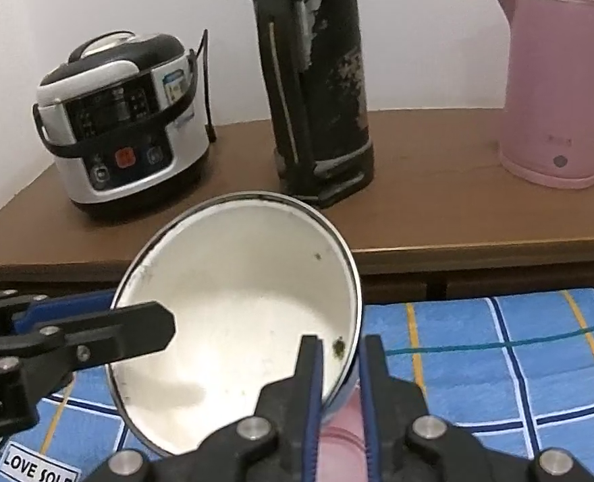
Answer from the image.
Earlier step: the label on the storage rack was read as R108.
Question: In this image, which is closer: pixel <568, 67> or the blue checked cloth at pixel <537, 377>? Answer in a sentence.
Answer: In this photo, of pixel <568, 67> and the blue checked cloth at pixel <537, 377>, the one closer to the camera is the blue checked cloth at pixel <537, 377>.

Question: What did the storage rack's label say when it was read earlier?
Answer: R108

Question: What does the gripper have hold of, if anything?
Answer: A round cream-white dish

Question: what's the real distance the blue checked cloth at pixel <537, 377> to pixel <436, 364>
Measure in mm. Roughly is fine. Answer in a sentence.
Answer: Measured point to point, the blue checked cloth at pixel <537, 377> and pixel <436, 364> are 85 millimeters apart.

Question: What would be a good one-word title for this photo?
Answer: Gripper

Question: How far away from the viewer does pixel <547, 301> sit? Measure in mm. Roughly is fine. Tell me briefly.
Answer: Pixel <547, 301> sits 333 millimeters from the camera.

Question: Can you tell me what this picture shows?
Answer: A robot gripper holds a round cream-white dish with a dark rim over a blue checked cloth, with a small cooker, a worn dark flask-like container and a pink container on a brown surface behind.

